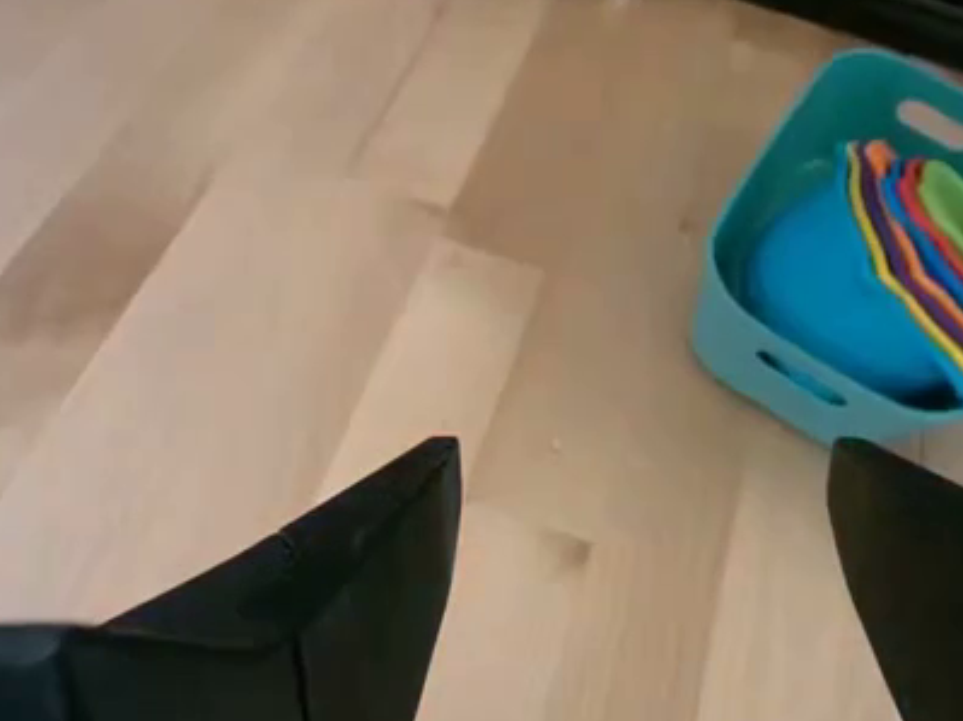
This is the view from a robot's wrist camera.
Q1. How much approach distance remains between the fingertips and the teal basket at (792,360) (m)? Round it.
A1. 0.15 m

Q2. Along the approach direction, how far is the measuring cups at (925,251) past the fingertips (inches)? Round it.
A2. 6 in

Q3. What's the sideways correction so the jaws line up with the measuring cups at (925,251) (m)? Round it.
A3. 0.11 m right

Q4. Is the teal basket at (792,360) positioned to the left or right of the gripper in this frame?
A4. right

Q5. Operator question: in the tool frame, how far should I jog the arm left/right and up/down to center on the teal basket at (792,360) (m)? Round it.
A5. 0.07 m right, 0.04 m down

